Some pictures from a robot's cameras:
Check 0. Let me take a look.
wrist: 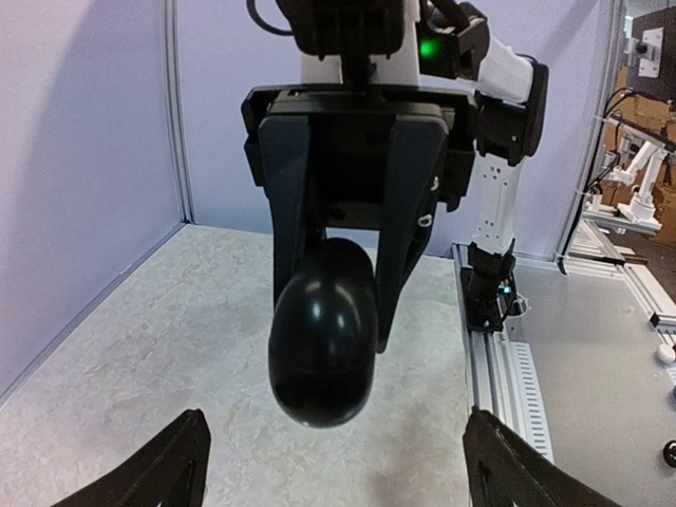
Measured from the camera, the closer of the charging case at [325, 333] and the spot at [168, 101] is the charging case at [325, 333].
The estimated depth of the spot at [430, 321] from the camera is 63 cm.
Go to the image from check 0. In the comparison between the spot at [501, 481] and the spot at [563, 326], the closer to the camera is the spot at [501, 481].
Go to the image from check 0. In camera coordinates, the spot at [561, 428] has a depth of 42 cm.
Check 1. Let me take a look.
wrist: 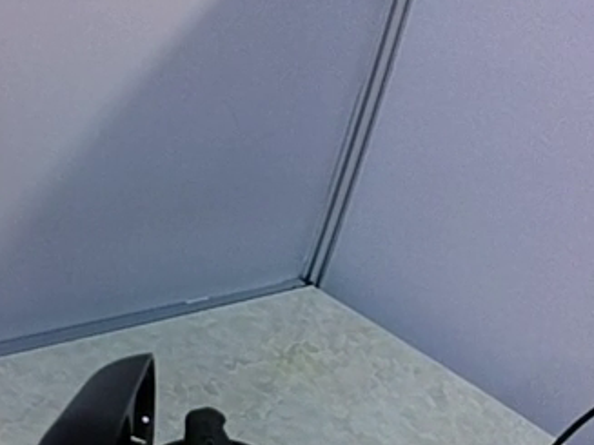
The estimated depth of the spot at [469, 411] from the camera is 80 cm.
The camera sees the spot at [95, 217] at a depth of 67 cm.
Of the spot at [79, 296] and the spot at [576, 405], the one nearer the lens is the spot at [79, 296].
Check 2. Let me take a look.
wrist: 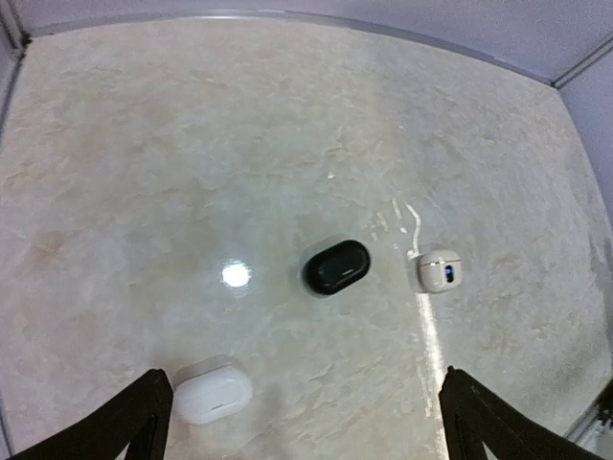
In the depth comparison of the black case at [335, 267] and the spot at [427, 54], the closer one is the black case at [335, 267].
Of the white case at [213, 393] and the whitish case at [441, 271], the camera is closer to the white case.
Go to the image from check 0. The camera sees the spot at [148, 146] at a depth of 77 cm.
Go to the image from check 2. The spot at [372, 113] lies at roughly 39 cm from the camera.
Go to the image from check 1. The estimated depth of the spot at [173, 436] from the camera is 56 cm.
